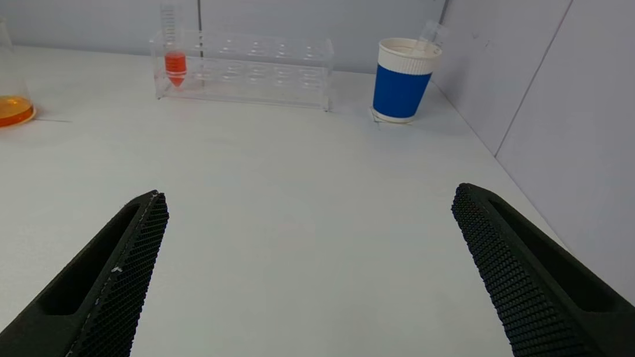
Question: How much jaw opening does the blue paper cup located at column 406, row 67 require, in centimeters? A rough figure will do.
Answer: approx. 6 centimeters

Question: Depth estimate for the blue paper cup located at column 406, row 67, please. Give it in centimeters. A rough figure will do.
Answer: approx. 46 centimeters

